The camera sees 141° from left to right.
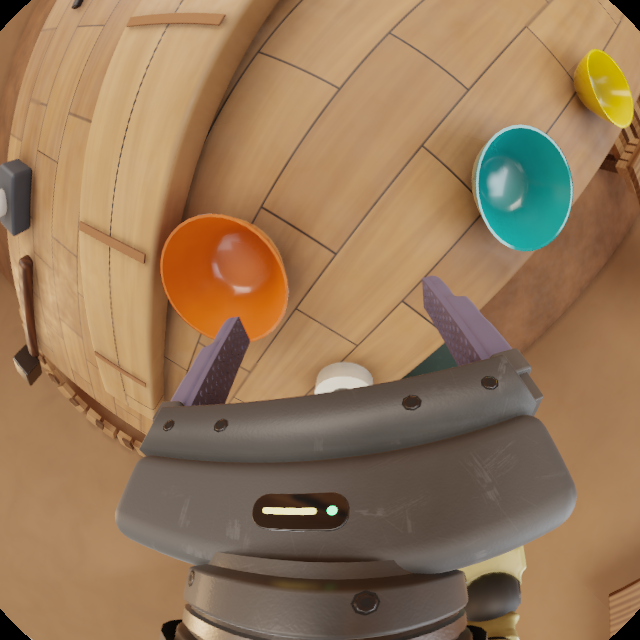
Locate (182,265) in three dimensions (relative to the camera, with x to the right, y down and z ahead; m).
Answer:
(-0.140, -0.056, 0.236)

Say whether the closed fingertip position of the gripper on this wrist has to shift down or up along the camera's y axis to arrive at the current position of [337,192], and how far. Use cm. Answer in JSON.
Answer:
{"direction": "up", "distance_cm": 11.4}

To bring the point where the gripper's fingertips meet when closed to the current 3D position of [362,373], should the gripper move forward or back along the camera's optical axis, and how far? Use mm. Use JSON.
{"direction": "forward", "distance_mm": 177}

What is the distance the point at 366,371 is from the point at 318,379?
0.065 m

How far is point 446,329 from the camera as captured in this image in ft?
0.365

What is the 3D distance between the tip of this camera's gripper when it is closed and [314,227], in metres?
0.126

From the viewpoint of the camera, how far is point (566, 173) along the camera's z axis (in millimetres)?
126

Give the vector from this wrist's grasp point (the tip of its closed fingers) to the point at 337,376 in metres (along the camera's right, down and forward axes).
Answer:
(0.016, 0.076, 0.166)

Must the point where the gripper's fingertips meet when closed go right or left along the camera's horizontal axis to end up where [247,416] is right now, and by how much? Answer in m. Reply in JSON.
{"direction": "left", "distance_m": 0.026}

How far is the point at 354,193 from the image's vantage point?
0.221 metres

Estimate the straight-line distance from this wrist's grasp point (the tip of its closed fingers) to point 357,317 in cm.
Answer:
15.0

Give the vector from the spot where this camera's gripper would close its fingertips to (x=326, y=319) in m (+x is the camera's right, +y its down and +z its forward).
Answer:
(0.001, 0.005, 0.151)

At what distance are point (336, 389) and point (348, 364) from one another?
55mm

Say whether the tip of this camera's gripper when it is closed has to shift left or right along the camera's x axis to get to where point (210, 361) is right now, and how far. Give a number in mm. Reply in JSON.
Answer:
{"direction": "left", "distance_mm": 60}

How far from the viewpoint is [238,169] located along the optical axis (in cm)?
21.6

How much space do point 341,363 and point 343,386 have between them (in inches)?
1.20

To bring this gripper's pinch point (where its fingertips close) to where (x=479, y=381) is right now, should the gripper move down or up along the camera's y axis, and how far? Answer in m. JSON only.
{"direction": "down", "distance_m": 0.020}

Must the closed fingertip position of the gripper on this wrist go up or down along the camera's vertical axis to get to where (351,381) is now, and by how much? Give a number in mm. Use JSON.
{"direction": "down", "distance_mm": 83}

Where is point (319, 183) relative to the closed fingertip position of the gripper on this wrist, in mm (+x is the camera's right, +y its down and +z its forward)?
(-7, -122, 66)

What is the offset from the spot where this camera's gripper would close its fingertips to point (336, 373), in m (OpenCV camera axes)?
(0.015, 0.073, 0.171)
